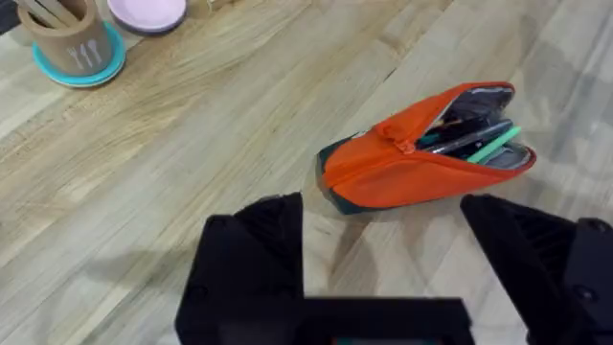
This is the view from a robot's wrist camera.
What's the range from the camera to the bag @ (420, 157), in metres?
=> Roughly 0.309 m.
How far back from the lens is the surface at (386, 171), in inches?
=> Estimated at 12.4 in.
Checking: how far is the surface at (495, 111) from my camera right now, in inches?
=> It's about 15.8 in away.
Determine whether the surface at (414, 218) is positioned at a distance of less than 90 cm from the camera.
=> Yes
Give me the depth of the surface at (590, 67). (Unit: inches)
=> About 21.7 in from the camera.
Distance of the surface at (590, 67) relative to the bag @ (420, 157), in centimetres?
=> approx 45.3 cm
